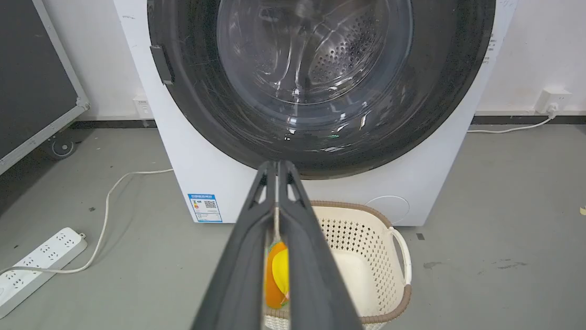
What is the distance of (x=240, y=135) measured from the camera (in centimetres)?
46.7

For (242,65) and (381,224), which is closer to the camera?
(242,65)

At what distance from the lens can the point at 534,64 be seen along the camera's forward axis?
92.4 centimetres

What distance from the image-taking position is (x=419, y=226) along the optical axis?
71.8cm

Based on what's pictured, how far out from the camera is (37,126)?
2.736 feet

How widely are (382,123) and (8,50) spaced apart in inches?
44.35

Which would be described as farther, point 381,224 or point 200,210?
point 200,210

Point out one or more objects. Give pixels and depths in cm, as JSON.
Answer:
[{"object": "white power strip", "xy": [32, 271], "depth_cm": 60.0}]

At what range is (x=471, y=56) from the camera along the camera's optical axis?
0.36m

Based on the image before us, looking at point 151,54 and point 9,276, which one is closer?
point 151,54

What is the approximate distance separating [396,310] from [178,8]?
1.817 feet

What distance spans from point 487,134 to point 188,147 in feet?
3.69

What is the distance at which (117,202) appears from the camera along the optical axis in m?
0.81

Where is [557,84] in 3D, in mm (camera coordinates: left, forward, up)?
(-1025, 972, 309)

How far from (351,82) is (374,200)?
0.29 meters

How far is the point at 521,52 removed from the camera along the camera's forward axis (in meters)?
0.90

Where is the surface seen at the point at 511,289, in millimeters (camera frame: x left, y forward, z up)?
(-483, 578, -276)

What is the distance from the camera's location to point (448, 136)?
0.50m
